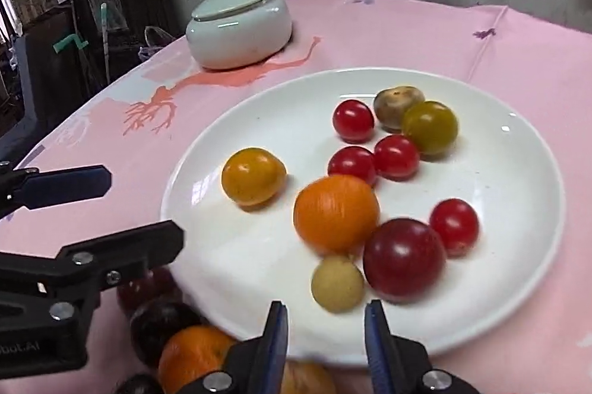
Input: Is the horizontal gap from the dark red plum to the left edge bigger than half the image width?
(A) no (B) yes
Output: (B) yes
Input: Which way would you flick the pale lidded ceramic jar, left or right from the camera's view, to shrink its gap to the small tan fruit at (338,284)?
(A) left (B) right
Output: (B) right
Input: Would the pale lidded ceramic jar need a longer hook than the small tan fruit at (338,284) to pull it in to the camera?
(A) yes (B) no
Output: (A) yes
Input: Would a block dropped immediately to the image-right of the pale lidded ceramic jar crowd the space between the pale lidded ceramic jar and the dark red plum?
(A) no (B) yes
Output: (B) yes
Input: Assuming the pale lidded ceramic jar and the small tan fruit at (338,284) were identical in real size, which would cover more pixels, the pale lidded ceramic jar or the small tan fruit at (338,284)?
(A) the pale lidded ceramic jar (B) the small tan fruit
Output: (B) the small tan fruit
